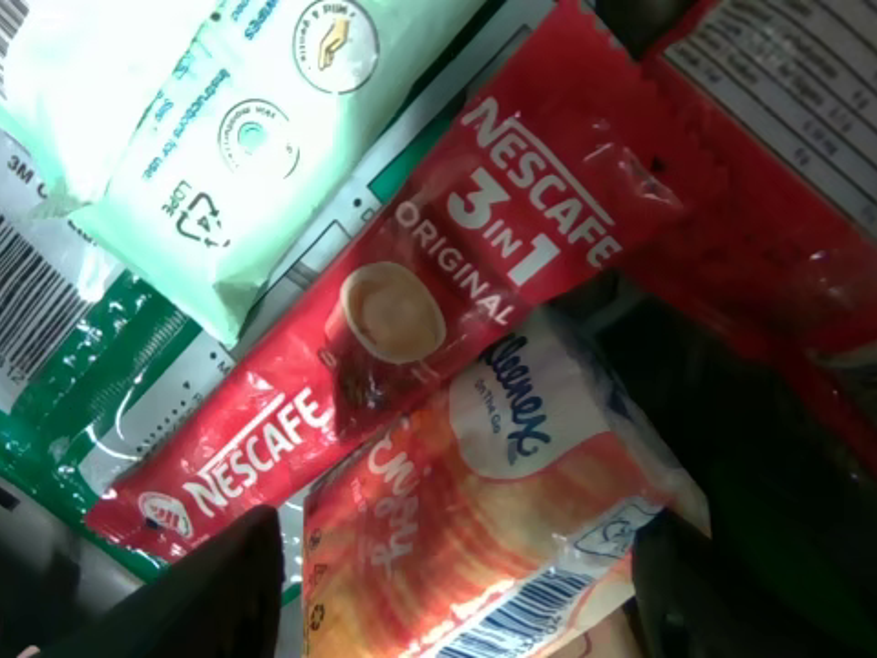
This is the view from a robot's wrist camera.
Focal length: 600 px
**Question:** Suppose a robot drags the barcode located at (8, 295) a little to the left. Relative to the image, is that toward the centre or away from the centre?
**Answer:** away from the centre

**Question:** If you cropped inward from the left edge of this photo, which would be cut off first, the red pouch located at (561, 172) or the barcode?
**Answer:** the barcode

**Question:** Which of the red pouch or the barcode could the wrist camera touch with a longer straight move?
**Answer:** the barcode

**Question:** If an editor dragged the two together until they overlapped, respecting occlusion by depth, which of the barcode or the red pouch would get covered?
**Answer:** the barcode

